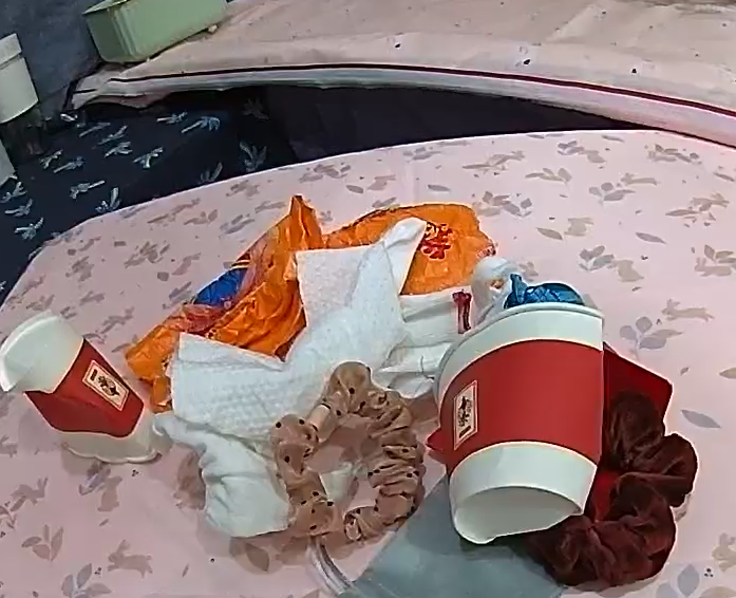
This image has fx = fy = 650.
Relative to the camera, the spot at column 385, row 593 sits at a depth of 23.8 cm.
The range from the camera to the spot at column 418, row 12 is 80.0 cm.
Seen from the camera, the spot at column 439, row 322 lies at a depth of 32.5 cm.
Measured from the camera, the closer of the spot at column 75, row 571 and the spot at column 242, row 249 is the spot at column 75, row 571.
